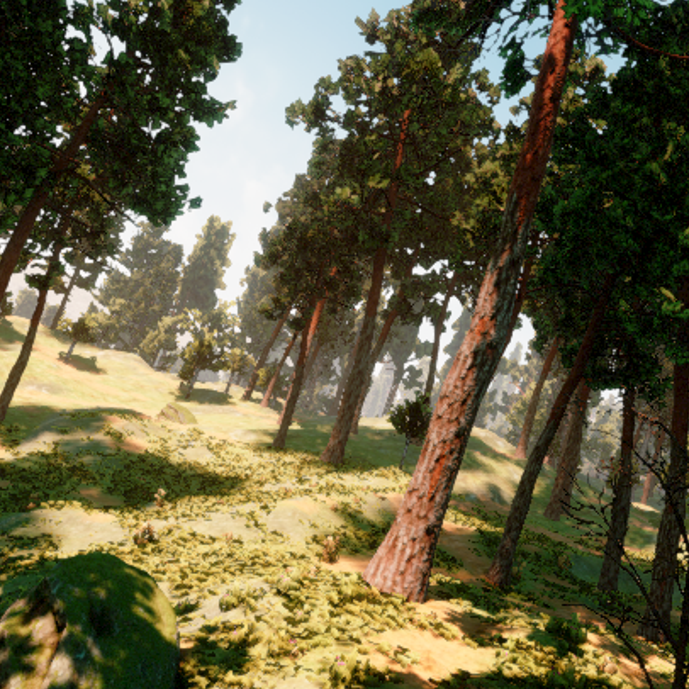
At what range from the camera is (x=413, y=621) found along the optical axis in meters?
12.1

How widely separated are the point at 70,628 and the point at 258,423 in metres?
40.3

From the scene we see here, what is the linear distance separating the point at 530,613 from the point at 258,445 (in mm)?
27229

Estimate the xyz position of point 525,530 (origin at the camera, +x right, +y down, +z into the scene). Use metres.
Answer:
(11.04, 11.18, 32.63)

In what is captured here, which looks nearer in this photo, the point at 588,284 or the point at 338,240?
the point at 588,284

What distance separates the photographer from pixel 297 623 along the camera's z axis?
1115cm

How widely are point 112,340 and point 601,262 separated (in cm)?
7659

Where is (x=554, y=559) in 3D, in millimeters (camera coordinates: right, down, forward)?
(10041, 10154, 25577)

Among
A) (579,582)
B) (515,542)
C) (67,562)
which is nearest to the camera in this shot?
(67,562)

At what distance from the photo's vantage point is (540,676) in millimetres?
10309

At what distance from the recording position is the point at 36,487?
25.5 metres

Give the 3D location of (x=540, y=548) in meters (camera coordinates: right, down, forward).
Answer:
(9.63, 9.91, 26.24)

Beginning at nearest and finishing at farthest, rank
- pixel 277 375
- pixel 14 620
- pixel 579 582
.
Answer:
pixel 14 620
pixel 579 582
pixel 277 375

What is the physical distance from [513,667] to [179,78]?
26.0m

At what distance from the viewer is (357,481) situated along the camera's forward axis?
2960 cm

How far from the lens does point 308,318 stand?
3895 cm

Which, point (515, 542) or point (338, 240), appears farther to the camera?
point (338, 240)

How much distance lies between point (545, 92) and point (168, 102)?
16.1 m

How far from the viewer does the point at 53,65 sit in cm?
2284

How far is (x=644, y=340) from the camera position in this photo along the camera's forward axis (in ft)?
51.9

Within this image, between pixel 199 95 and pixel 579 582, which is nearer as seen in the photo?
pixel 579 582

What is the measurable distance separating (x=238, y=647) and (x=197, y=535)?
8.86 meters

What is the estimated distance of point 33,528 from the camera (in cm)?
1962
